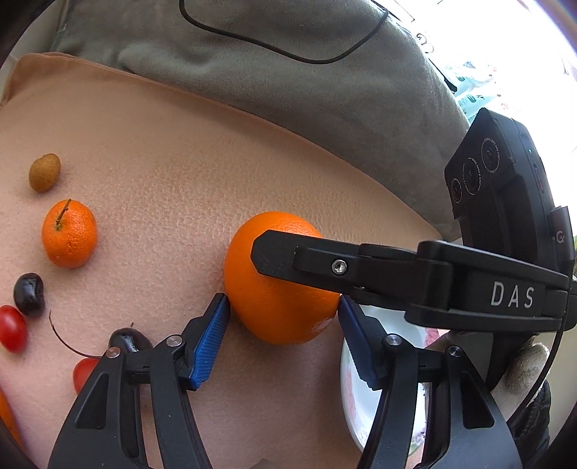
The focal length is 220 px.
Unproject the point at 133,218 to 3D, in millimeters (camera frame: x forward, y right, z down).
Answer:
(116, -95, -13)

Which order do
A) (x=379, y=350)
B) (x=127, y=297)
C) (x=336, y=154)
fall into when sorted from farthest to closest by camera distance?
(x=336, y=154) → (x=127, y=297) → (x=379, y=350)

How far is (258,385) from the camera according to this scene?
0.114 metres

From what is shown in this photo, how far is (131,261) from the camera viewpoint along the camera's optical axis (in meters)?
0.106

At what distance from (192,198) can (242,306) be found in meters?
0.087

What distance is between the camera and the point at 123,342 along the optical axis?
2.96 inches

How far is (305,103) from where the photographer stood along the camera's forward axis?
181 mm

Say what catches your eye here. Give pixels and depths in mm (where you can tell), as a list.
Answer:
- black cable (281, 51)
- large orange (278, 281)
- red cherry tomato (13, 328)
- dark cherry (30, 294)
- flowered plate (352, 393): 116 mm
- small brown fruit (44, 172)

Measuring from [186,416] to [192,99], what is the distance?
24.9 cm

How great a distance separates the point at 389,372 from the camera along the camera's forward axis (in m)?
0.061

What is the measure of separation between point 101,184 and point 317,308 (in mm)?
156

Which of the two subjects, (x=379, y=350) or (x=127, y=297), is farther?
(x=127, y=297)

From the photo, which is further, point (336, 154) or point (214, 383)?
point (336, 154)

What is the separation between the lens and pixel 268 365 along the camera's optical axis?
0.406 ft

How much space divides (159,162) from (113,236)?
68 millimetres

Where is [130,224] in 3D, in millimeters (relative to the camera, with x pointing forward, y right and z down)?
(113, -96, -9)

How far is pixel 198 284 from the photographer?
0.125 metres

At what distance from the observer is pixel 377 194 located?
294 mm
